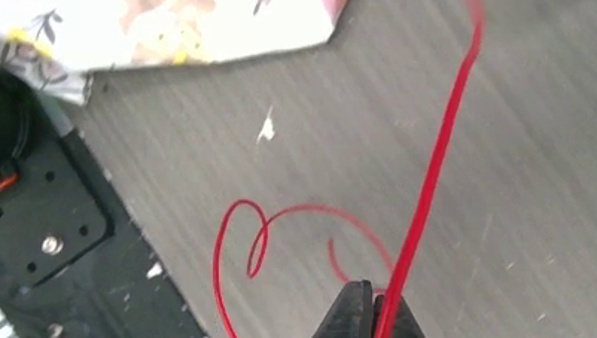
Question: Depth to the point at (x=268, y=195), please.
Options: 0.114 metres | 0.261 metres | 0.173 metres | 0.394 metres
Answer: 0.394 metres

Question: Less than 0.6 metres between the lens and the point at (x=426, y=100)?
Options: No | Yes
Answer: Yes

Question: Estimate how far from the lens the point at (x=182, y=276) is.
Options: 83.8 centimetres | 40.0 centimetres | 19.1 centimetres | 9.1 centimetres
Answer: 40.0 centimetres

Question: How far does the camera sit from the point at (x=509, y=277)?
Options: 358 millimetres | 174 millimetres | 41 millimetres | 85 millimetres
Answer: 358 millimetres

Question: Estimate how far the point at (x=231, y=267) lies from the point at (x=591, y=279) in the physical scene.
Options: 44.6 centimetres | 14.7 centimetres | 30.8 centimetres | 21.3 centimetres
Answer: 21.3 centimetres

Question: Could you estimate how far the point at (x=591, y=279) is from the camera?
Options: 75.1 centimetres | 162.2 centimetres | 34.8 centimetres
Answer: 34.8 centimetres

